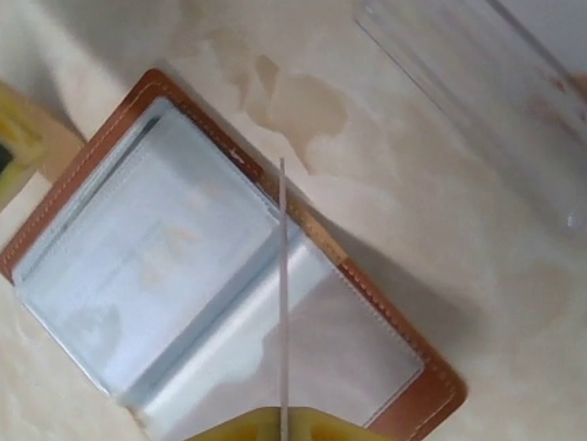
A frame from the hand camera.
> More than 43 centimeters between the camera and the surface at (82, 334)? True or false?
false
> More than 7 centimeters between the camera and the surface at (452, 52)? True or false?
true
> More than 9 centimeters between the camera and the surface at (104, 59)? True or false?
true
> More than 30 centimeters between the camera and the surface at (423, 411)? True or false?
false
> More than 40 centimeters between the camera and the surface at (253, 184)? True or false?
false
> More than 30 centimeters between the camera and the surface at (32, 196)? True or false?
false
